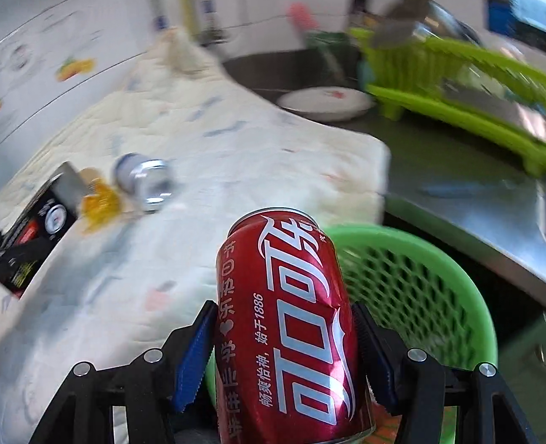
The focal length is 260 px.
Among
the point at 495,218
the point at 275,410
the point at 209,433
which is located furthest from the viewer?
the point at 209,433

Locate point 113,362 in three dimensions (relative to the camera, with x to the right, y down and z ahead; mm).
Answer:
(-153, 129, 183)

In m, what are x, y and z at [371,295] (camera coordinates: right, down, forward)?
(0.137, 0.102, 0.331)

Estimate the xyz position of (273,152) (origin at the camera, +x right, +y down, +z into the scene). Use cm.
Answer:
(0.0, -10.1, 36.7)

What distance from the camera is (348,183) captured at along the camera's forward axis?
11.57 inches

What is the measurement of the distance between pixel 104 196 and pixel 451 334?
0.484 metres

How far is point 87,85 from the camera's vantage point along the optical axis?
436 millimetres

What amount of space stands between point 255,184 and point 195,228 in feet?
0.293

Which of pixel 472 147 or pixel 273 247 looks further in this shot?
pixel 472 147

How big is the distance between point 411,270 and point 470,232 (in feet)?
0.278

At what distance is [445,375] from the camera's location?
57 millimetres

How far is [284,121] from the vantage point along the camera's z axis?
428 millimetres

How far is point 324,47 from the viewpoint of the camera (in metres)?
0.567

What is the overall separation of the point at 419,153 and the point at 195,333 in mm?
378

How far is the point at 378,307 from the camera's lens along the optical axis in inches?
13.28

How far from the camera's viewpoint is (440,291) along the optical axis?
0.237m

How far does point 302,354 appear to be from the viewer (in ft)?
0.253

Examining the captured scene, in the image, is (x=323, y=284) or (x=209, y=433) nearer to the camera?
(x=323, y=284)

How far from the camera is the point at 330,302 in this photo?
9.3 cm

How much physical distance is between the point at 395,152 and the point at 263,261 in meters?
0.325

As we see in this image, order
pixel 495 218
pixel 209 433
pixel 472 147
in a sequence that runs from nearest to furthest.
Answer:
pixel 495 218 < pixel 209 433 < pixel 472 147

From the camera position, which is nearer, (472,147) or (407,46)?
(407,46)

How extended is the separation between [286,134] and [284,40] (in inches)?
16.58
